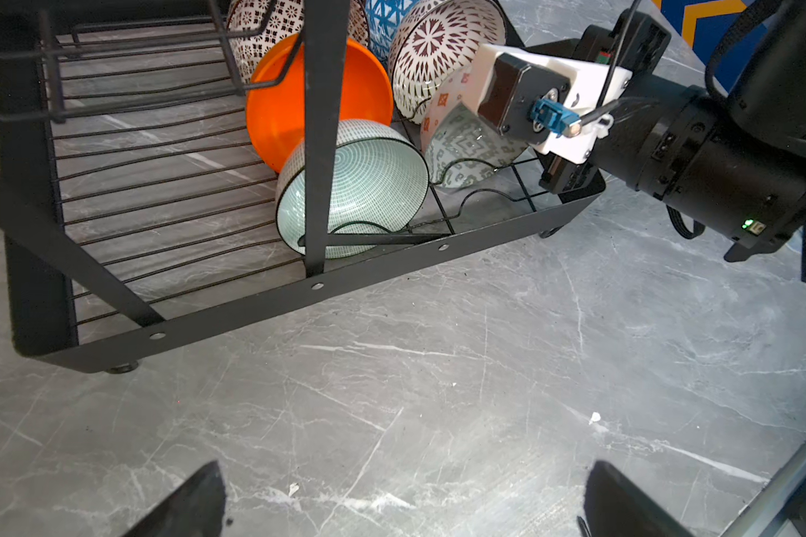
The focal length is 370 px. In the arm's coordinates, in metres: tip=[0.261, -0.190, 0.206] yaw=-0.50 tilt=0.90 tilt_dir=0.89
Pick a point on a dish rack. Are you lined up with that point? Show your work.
Dish rack: pixel (292, 296)
Where the gripper would land, going straight down: (345, 462)
Error right in the image ≈ -0.046 m
Error up in the image ≈ 0.099 m
Image right, in the arm's axes = (cos(yaw), sin(yaw)) = (cos(-0.50), sin(-0.50)) = (0.878, -0.479)
Image up, in the arm's axes = (-sin(yaw), cos(yaw)) = (0.479, 0.878)
Move = error right × image right + error up × image up = -0.046 × (0.878, -0.479) + 0.099 × (0.479, 0.878) = (0.007, 0.109) m
Target = tip + move = (0.261, -0.190) + (0.007, 0.109) = (0.268, -0.081) m
Length of the move = √(0.007² + 0.109²) = 0.109 m
Lined up (within 0.02 m)? 0.109 ≥ 0.02, so no
